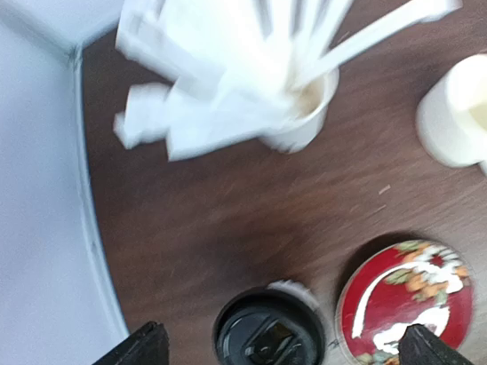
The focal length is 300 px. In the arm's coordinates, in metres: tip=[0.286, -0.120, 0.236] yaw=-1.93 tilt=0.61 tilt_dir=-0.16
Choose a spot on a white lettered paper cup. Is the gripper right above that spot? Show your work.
White lettered paper cup: at (325, 86)
Where the gripper would land: (313, 273)
Error right in the image ≈ 0.017 m
Error up in the image ≈ 0.155 m
Image right, in the arm's axes = (cos(yaw), sin(yaw)) = (cos(-1.93), sin(-1.93)) = (-0.352, -0.936)
Image up, in the arm's axes = (-sin(yaw), cos(yaw)) = (0.936, -0.352)
Move = error right · image right + error up · image up = 0.017 · (-0.352, -0.936) + 0.155 · (0.936, -0.352) = (0.139, -0.070) m
New position = tip + move = (0.286, -0.120) + (0.139, -0.070) = (0.425, -0.190) m
Length of the move = √(0.139² + (-0.070)²) = 0.156 m
Lined up (within 0.02 m)? 0.156 ≥ 0.02, so no
